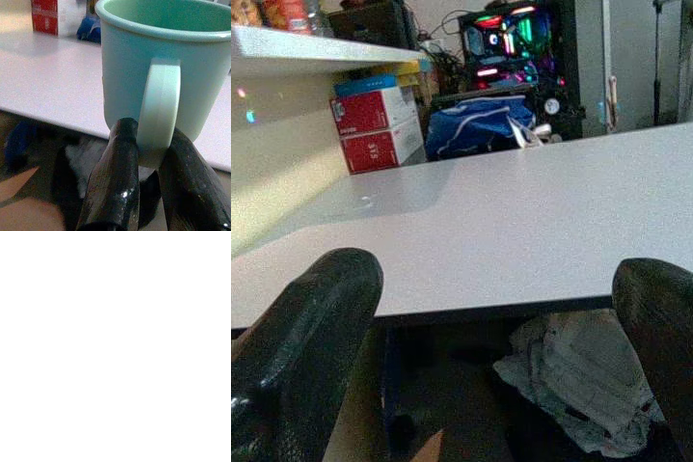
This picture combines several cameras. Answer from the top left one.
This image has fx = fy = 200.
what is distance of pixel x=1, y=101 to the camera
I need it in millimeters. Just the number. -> 326
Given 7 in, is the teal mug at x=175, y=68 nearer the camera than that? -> Yes
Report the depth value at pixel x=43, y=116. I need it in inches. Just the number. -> 11.8
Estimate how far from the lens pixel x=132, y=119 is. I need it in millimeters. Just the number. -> 91
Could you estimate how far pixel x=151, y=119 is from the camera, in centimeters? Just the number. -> 6.7
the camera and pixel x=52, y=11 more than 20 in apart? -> Yes
